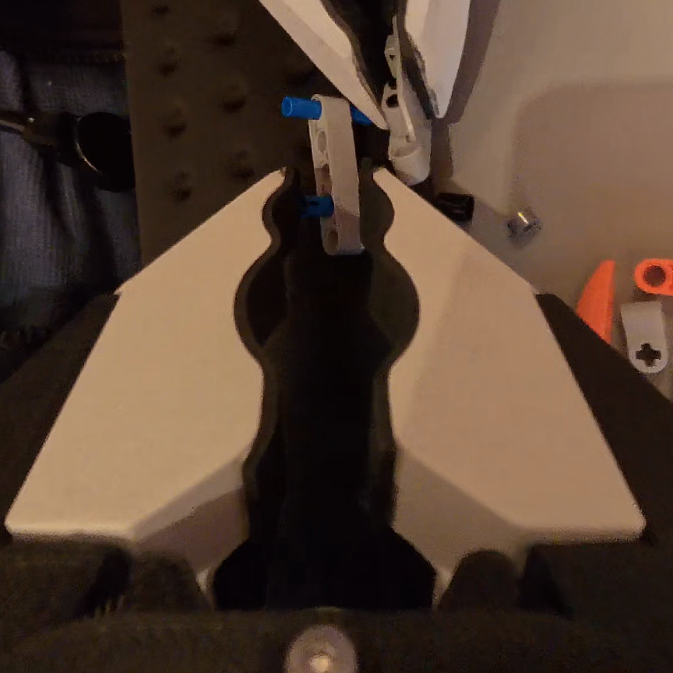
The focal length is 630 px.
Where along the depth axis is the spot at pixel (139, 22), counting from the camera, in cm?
19.7

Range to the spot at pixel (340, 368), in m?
0.165

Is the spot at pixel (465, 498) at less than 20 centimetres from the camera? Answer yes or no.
Yes

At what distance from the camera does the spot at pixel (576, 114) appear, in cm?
14.8

